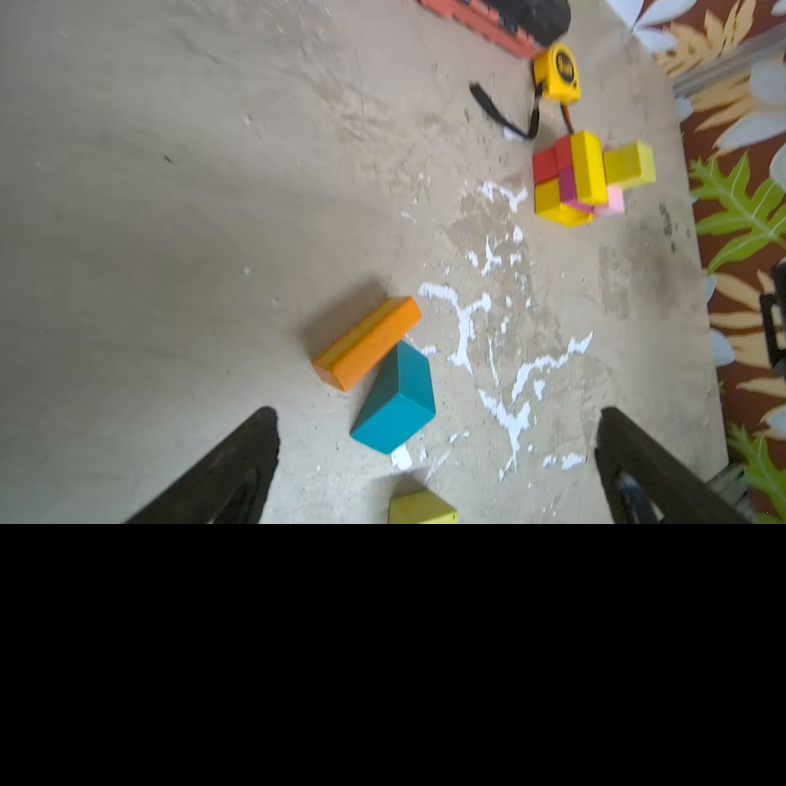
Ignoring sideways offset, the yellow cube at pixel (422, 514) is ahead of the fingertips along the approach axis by 4 cm.
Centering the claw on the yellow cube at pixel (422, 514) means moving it 1 cm left and 12 cm down.
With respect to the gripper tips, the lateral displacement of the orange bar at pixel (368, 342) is 3 cm left.
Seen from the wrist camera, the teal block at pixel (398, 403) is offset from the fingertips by 2 cm left.
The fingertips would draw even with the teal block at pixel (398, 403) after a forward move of 6 cm.
